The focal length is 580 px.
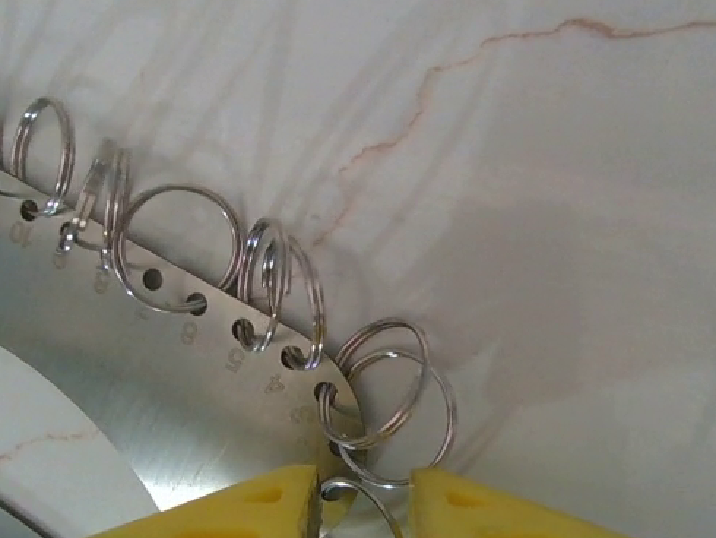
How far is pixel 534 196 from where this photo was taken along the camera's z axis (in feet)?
0.312

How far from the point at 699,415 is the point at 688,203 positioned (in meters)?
0.034

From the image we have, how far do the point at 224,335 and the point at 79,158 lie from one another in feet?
0.151

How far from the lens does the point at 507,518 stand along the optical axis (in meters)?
0.072

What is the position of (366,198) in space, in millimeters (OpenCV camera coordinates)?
(1, -12, 101)

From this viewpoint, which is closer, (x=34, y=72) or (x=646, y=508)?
(x=646, y=508)

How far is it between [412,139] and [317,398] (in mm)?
48

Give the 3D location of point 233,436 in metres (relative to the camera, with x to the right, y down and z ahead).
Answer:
(-0.023, 0.031, 0.105)

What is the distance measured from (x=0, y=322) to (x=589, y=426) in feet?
0.377

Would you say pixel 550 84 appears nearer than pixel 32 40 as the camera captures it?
Yes

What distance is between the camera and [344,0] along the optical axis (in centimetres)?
10.2

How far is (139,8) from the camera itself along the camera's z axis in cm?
11.0

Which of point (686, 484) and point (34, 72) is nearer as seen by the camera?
point (686, 484)

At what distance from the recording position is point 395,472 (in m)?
0.100

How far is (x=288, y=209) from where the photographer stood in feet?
0.341

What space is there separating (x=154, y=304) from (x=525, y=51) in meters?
0.080

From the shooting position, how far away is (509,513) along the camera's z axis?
73mm

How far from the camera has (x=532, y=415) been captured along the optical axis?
0.095 m

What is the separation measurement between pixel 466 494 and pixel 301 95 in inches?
2.82

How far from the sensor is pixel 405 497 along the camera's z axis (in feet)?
0.327

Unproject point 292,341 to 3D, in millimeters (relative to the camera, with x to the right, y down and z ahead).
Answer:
(-12, 13, 103)
